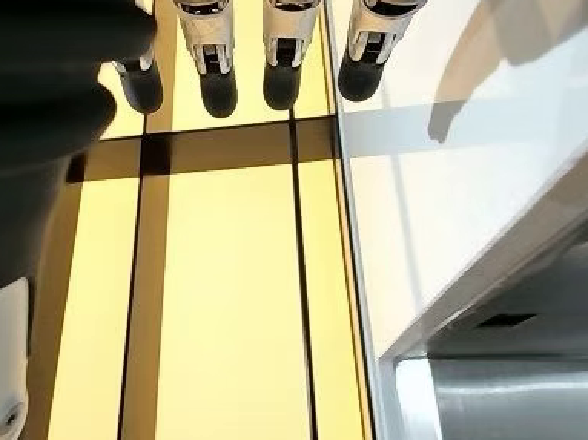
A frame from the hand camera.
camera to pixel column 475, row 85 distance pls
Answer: 14.9 centimetres
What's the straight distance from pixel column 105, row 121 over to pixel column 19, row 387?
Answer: 4.4 centimetres
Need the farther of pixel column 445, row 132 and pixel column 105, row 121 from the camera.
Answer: pixel column 445, row 132
